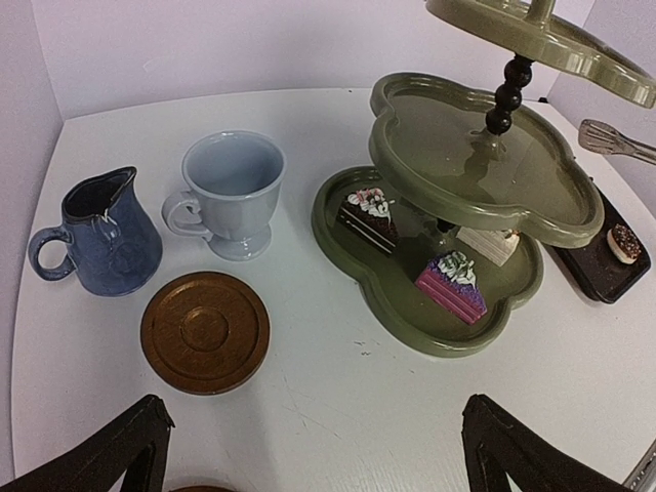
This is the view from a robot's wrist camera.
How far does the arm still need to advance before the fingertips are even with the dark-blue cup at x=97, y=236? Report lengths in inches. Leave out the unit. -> 6.2
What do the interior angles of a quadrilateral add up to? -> 360 degrees
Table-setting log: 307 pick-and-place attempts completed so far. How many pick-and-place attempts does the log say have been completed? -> The log says 307 pick-and-place attempts have been completed.
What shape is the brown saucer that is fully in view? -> Round and flat
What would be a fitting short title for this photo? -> Tea table with cake slices
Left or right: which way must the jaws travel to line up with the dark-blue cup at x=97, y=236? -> left
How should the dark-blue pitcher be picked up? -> Grip it gently by its handle and keep it upright so it doesn't tip or knock into the cup.
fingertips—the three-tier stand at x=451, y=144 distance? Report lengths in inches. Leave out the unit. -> 10.0
